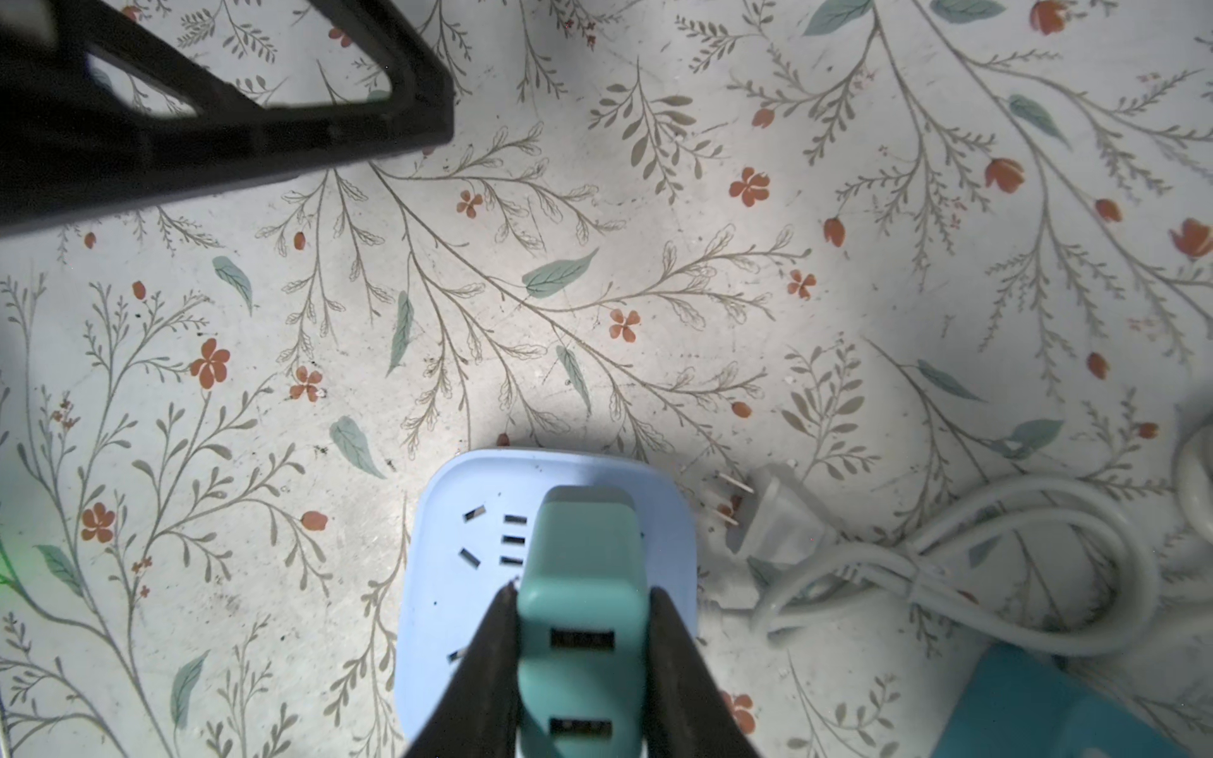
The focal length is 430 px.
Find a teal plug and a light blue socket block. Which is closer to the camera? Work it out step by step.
Teal plug: at (583, 593), depth ≈ 8.1 cm
Light blue socket block: at (503, 480), depth ≈ 14.0 cm
Comparison: 8.1 < 14.0
Closer to the camera: teal plug
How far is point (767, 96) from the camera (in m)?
0.191
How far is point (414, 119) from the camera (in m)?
0.089
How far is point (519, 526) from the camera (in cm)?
13.8
